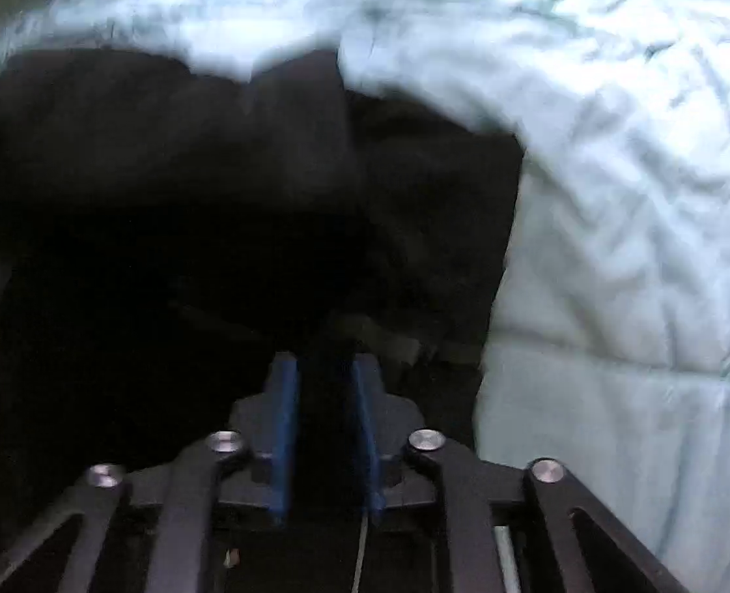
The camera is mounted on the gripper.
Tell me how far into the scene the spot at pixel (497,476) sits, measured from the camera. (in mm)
About 74 mm.
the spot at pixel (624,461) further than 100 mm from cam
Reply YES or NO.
YES.
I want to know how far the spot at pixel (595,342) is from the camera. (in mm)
About 214 mm.
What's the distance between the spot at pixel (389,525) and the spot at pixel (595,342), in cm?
About 19.8 cm.
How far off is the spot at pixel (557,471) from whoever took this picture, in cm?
About 7.0 cm.
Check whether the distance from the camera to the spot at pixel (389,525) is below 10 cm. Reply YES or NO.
YES.
